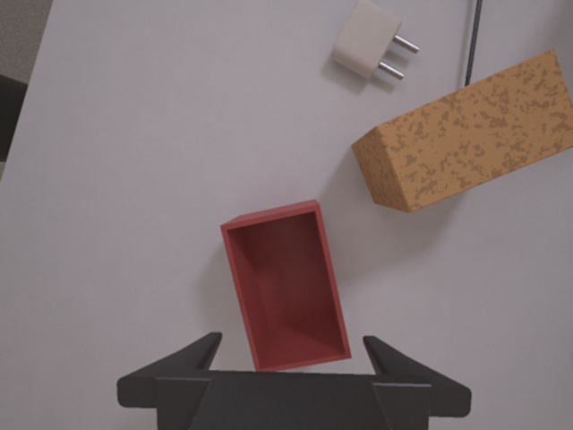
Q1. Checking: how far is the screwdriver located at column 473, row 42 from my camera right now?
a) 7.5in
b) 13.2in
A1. a)

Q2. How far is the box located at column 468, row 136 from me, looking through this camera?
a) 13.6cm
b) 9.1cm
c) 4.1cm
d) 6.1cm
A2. a)

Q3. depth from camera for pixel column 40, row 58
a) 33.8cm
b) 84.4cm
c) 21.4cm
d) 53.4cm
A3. c)

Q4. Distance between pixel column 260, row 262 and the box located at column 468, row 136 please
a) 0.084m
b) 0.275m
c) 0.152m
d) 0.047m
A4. c)

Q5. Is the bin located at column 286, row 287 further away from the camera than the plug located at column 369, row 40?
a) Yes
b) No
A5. a)

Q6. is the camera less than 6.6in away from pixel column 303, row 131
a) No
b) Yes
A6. a)

